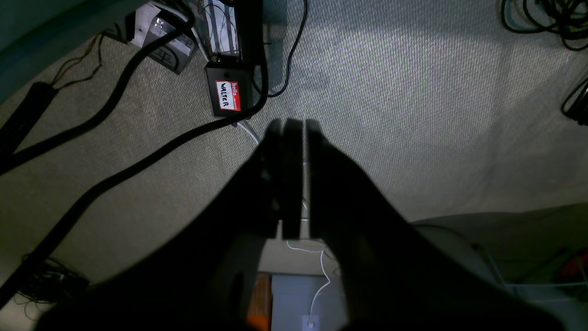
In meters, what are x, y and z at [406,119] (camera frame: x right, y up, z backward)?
(0.339, 0.138, -0.814)

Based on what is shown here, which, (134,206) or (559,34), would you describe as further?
(134,206)

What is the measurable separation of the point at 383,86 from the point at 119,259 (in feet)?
4.44

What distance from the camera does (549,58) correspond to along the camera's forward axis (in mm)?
692

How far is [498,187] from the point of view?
1.00m

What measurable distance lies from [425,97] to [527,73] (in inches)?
10.59

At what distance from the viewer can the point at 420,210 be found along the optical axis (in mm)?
1089

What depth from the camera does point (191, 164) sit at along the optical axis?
0.92 meters

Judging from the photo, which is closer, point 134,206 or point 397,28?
point 397,28

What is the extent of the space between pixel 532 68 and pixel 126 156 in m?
1.24

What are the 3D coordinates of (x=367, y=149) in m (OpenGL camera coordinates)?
(0.242, 0.053, -0.884)

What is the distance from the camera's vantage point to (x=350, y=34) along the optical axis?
660mm

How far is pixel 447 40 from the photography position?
2.187 feet

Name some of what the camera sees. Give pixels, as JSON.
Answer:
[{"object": "thick black hose", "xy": [110, 107]}]

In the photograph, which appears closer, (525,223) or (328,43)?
(328,43)

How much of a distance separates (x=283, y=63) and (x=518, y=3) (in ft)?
1.86

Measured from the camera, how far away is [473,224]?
1150 mm

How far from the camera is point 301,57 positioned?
0.70 meters
